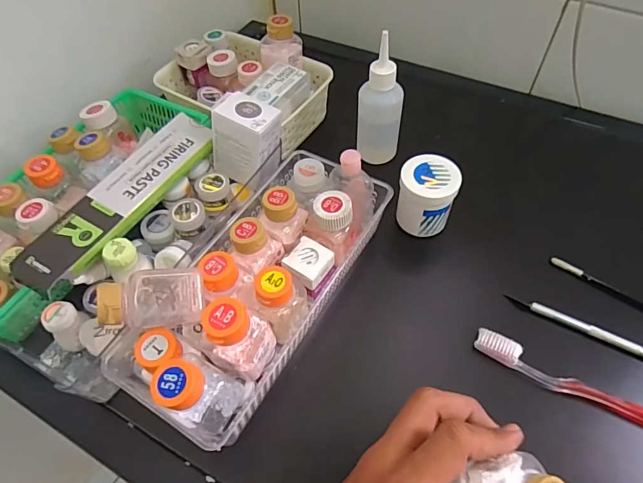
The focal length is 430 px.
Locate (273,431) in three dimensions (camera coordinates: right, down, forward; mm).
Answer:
(-51, 198, 449)

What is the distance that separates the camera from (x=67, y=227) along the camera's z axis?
0.357m

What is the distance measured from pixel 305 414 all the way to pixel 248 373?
185 mm

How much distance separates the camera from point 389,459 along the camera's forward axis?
253mm

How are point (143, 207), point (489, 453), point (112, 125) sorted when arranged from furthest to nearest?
point (112, 125) → point (143, 207) → point (489, 453)

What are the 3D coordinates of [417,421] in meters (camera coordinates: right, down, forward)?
(0.060, 0.112, 0.267)

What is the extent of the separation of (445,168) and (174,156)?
25.8 centimetres

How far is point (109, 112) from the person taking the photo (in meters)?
0.462

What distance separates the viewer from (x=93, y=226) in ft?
1.189

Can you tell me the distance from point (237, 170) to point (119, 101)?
187 mm

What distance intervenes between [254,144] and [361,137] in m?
0.142

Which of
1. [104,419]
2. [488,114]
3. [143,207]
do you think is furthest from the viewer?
[488,114]

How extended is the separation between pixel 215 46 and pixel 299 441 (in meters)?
0.473

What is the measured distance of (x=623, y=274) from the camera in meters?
0.501

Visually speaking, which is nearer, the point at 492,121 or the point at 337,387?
the point at 337,387

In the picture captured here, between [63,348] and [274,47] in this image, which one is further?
[274,47]

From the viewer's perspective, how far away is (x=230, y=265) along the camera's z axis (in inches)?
13.71

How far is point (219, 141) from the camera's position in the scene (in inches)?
16.61

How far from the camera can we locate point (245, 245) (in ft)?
1.187

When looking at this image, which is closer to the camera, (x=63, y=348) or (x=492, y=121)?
(x=63, y=348)

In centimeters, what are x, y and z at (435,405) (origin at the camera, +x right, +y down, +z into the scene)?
(7.2, 10.4, 27.1)

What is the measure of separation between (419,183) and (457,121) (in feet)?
0.783

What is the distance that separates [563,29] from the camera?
51.9 centimetres
